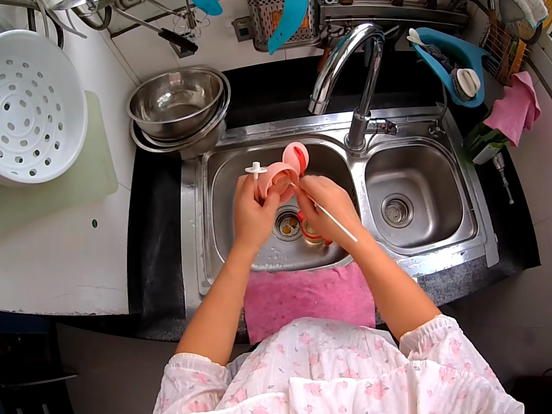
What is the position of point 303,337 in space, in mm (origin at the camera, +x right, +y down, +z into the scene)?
(44, 206, 377)

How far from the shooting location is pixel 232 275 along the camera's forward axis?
36.3 centimetres

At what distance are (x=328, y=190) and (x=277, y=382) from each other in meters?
0.267

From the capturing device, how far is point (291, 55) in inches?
25.52

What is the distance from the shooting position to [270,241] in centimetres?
76.7

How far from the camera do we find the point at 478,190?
564 millimetres

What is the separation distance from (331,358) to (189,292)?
0.375 meters

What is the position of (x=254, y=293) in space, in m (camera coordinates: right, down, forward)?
(-0.046, 0.186, 0.544)

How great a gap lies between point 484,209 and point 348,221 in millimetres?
494

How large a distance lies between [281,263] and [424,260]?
0.391 metres

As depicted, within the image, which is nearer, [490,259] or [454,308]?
[490,259]

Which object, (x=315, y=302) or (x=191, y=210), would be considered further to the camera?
(x=191, y=210)

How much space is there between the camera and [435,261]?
0.525 metres

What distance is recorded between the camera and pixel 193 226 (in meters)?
0.600

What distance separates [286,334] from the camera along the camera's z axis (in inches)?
14.40

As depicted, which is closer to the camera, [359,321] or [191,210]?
[359,321]

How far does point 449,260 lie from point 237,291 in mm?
491

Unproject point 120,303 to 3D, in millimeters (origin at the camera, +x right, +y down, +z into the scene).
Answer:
(-333, 215, 469)

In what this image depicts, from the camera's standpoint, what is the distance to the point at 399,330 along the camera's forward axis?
329mm

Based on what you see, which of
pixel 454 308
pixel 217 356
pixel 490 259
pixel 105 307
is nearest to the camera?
pixel 217 356

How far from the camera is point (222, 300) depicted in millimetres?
351

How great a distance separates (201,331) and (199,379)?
72mm

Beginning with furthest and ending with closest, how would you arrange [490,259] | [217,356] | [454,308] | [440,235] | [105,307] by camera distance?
1. [454,308]
2. [440,235]
3. [490,259]
4. [105,307]
5. [217,356]
